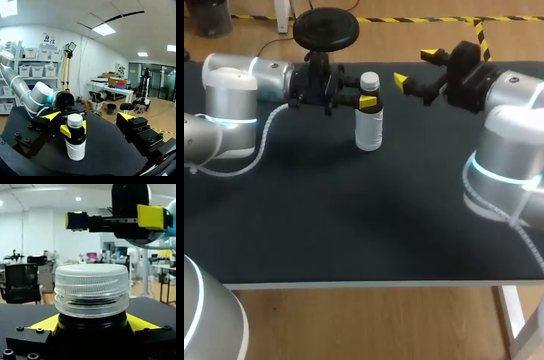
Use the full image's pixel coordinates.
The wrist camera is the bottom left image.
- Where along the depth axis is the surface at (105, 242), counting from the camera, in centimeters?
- 446.0cm
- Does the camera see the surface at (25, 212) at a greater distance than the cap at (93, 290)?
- yes
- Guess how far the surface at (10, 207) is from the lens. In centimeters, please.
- 387.6cm
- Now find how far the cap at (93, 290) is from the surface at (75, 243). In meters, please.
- 4.378m
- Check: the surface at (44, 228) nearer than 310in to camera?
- yes
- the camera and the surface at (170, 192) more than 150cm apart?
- yes
